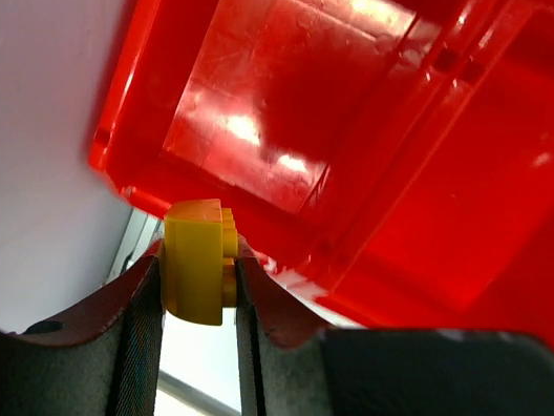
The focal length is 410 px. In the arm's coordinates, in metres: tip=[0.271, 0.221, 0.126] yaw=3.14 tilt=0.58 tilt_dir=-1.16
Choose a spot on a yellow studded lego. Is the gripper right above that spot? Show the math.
Yellow studded lego: at (199, 233)
Spot straight below the gripper: (201, 248)
Gap right in the picture ≈ 0.006 m
Gap up in the picture ≈ 0.017 m
Picture right, in the arm's axes = (cos(yaw), sin(yaw)) = (cos(3.14), sin(3.14)) = (-1.000, 0.002)
Picture up, in the arm's axes = (-sin(yaw), cos(yaw)) = (-0.002, -1.000)
Move = gap right × picture right + gap up × picture up = 0.006 × (-1.000, 0.002) + 0.017 × (-0.002, -1.000) = (-0.006, -0.017) m
New position = tip + move = (0.271, 0.221) + (-0.006, -0.017) = (0.265, 0.204) m
Length of the move = √((-0.006)² + (-0.017)²) = 0.018 m
Lined up (within 0.02 m)? 0.018 < 0.02, so yes
